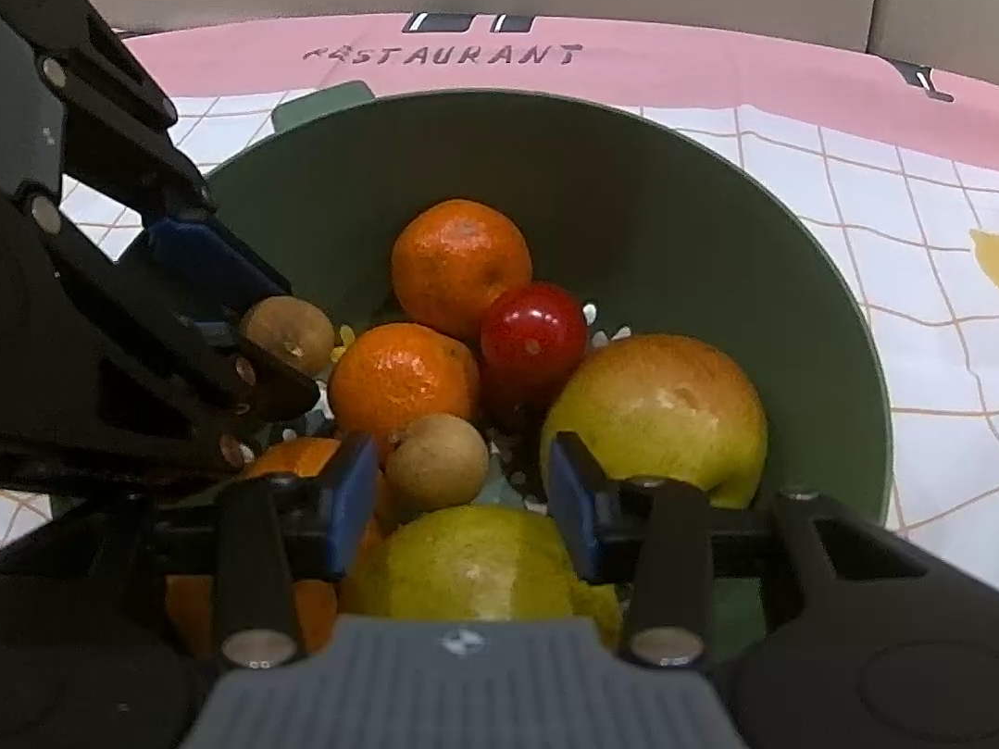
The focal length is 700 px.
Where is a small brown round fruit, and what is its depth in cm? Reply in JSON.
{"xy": [287, 326], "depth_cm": 18.4}
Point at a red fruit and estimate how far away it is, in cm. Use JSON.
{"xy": [533, 330], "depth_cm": 18.5}
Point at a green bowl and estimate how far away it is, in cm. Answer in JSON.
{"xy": [637, 218], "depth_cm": 21.0}
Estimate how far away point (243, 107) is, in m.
0.368
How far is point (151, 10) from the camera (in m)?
0.501
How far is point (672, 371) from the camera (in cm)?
16.7
